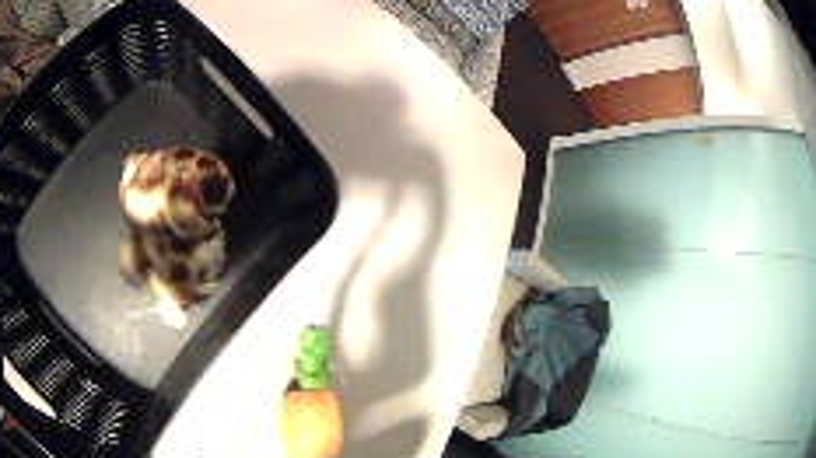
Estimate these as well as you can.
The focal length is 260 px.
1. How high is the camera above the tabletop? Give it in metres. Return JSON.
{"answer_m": 0.334}
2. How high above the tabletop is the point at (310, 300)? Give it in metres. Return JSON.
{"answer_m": 0.000}
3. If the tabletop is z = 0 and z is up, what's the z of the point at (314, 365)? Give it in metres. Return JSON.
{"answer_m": 0.032}
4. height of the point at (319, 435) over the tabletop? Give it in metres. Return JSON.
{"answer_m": 0.081}
